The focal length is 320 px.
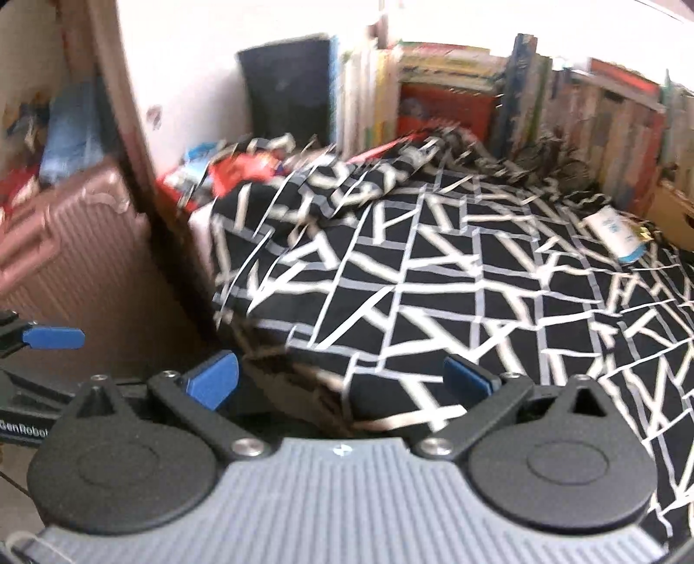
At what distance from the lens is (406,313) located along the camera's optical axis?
1.029ft

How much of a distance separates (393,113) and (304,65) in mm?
273

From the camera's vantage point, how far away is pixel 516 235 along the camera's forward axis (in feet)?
1.311

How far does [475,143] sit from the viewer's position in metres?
0.581

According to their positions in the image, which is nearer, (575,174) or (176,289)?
(575,174)

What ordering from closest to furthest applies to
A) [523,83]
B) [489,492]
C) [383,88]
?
[489,492], [523,83], [383,88]

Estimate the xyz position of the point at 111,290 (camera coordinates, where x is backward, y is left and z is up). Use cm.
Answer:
(-49.7, 43.7, -2.7)

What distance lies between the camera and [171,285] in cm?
60.7

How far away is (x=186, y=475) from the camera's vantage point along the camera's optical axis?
4.3 centimetres

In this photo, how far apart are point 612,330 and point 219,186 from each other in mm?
521

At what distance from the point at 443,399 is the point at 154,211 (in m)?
0.613

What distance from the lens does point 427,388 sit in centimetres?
25.2

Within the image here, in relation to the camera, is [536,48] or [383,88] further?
[383,88]

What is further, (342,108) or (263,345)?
(342,108)

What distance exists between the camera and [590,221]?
1.376 ft

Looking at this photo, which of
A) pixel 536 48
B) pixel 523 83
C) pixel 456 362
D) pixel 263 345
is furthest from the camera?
pixel 523 83

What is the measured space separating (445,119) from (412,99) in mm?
88

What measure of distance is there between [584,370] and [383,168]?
389mm

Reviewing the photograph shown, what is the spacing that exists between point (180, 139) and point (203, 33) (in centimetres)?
21.4

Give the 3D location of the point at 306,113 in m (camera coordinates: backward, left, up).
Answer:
(-0.502, 0.063, 0.278)

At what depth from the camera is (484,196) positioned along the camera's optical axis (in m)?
0.483

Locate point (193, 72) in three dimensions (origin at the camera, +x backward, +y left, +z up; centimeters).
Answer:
(-46.0, 27.4, 37.2)

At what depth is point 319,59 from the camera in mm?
432
